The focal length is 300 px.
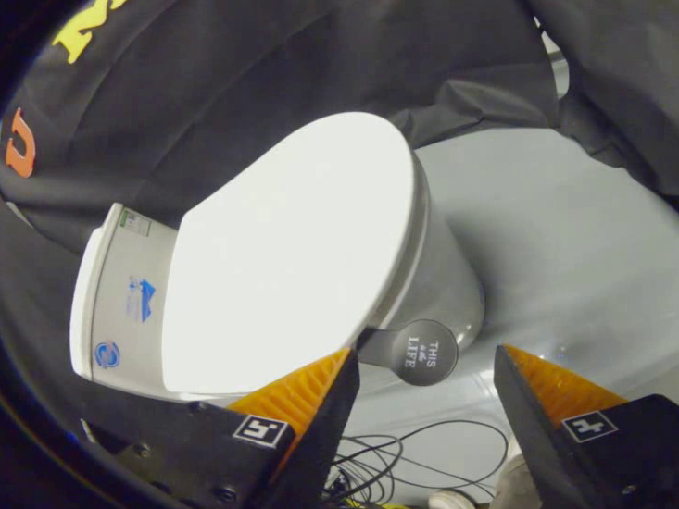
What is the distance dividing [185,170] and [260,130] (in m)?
0.330

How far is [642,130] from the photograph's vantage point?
0.261 meters

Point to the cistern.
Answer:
[123,304]

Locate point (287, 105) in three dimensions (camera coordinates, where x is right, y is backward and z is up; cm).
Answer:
(-19.7, -81.7, 51.7)

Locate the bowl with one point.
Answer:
[443, 276]

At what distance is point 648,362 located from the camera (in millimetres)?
255

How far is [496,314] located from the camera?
1.640 feet

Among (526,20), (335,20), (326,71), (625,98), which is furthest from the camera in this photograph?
(326,71)

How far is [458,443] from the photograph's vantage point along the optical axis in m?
0.429

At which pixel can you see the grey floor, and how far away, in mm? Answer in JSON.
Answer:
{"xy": [596, 266], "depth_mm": 395}

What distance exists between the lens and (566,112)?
517mm

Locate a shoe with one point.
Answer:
[452, 502]

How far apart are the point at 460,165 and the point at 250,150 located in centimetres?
68.5

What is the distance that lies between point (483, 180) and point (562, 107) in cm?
34.6

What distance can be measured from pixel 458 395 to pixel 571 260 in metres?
0.373

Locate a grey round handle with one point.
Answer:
[420,352]

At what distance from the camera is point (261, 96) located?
0.771m

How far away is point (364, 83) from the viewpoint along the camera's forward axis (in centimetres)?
78.8

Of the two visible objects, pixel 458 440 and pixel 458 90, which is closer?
pixel 458 440

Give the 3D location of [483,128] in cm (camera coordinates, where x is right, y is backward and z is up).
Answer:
(39.2, -71.2, 42.1)

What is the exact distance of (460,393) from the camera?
18.94 inches

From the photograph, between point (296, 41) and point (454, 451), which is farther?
point (296, 41)
